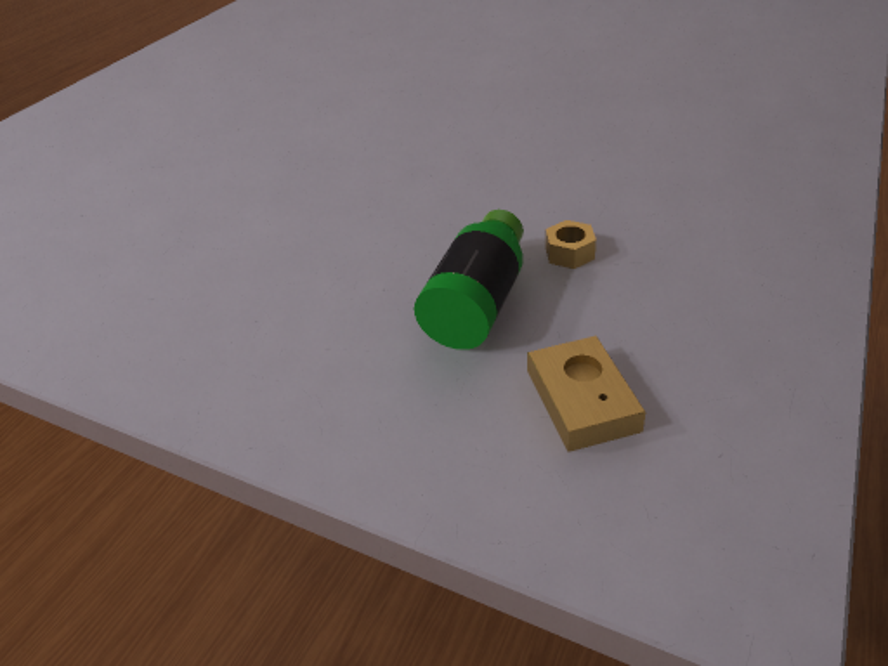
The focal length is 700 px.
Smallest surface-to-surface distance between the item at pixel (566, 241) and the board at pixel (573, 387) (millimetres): 86 mm
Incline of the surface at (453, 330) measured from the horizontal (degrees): 90 deg
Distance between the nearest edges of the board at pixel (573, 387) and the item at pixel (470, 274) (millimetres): 27 mm
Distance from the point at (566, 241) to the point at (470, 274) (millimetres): 120 mm
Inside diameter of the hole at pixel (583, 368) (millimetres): 21 mm
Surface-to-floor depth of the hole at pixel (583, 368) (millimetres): 6 mm
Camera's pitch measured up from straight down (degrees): 48 deg
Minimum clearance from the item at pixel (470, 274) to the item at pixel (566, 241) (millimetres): 18 mm
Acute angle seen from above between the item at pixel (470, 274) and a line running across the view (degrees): 68 deg
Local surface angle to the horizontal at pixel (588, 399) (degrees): 1 deg
